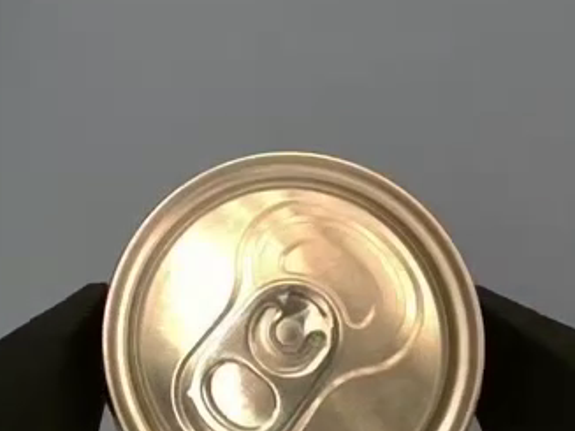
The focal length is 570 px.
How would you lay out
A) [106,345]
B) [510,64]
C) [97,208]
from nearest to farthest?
[106,345]
[97,208]
[510,64]

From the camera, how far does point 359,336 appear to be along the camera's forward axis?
82 mm

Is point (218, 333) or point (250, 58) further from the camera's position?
point (250, 58)

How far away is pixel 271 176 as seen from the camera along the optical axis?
0.275ft

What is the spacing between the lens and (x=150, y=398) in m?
0.077

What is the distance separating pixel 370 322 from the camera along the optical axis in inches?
3.23

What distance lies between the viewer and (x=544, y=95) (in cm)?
22.4

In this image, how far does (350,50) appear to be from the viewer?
22.6cm

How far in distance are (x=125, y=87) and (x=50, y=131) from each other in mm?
34

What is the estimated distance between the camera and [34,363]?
0.231ft

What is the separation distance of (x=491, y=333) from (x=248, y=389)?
0.041 m

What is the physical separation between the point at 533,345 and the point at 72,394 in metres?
0.066

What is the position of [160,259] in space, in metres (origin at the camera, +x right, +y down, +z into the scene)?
(-0.019, 0.006, 0.082)

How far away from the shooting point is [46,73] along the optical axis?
21.8 cm

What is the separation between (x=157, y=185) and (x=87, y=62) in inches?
2.38

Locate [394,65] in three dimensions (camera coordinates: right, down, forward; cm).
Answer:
(4.1, -5.8, 22.5)

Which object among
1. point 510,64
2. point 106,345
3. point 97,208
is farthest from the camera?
point 510,64

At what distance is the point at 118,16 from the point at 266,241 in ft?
0.586

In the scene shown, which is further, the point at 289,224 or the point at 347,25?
the point at 347,25

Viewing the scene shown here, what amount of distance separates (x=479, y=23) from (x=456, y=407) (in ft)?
0.620

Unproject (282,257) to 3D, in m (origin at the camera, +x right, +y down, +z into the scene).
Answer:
(-0.001, 0.006, 0.083)

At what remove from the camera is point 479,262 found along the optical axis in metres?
0.206

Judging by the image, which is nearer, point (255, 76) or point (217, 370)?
point (217, 370)
